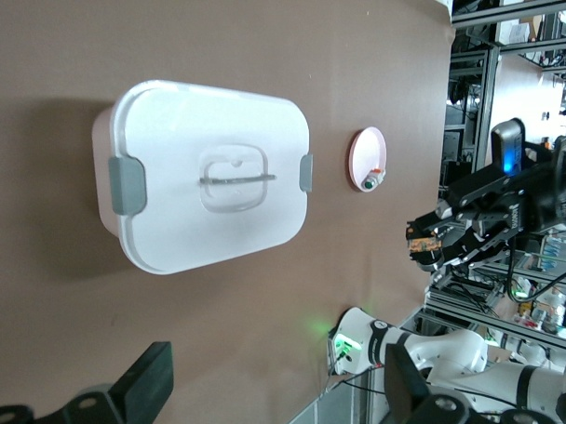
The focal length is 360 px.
In the tool frame, the box seen at (209, 178) is offset from the fingertips by 112 mm to the left, 100 mm up and 328 mm forward.
